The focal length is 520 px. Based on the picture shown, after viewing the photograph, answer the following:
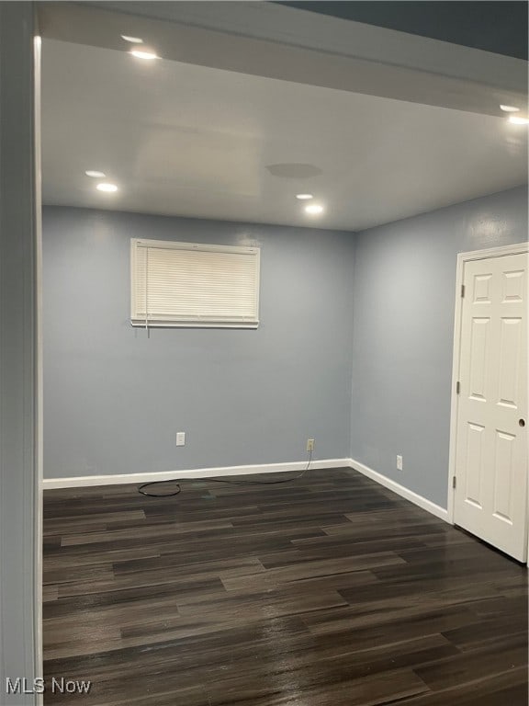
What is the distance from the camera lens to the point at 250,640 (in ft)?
8.07

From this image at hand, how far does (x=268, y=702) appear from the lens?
2049mm

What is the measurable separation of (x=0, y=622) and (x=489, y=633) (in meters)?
2.37

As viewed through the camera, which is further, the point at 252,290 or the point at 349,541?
the point at 252,290

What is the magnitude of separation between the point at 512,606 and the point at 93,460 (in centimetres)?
341

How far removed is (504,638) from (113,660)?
6.09 ft

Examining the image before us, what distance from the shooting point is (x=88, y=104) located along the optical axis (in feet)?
7.41

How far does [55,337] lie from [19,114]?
12.0 feet

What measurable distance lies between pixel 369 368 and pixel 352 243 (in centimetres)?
130

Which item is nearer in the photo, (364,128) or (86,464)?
(364,128)

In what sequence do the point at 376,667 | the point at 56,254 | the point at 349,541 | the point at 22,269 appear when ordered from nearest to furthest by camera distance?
the point at 22,269, the point at 376,667, the point at 349,541, the point at 56,254

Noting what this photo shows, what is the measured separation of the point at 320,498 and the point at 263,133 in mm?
3073

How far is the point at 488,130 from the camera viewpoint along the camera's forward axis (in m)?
2.40

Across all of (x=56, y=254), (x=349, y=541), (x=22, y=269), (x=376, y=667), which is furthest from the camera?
(x=56, y=254)

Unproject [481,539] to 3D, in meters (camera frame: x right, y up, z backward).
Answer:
(1.54, -1.32, -3.68)

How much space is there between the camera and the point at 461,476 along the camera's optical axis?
3.89 metres

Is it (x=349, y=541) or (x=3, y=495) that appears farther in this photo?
(x=349, y=541)

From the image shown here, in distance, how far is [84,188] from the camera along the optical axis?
3.79 meters

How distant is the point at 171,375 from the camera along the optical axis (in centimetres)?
479

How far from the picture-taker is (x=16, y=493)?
3.59 feet

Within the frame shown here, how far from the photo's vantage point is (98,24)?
117 cm

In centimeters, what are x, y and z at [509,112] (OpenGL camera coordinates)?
(73, 72, -156)

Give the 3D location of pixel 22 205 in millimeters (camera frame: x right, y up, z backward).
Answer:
(-502, 306, -1078)
